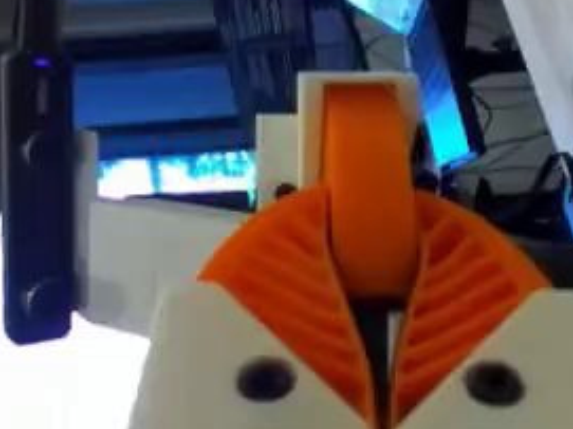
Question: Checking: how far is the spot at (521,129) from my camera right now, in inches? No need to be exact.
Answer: Around 97 inches

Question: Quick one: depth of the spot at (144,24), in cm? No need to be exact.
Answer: Around 338 centimetres

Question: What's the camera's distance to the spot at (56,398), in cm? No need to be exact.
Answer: Around 256 centimetres

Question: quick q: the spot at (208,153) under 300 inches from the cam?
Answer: Yes

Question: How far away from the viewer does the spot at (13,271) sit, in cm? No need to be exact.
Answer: Around 33 centimetres

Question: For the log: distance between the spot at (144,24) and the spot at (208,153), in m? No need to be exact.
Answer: Around 0.62 metres

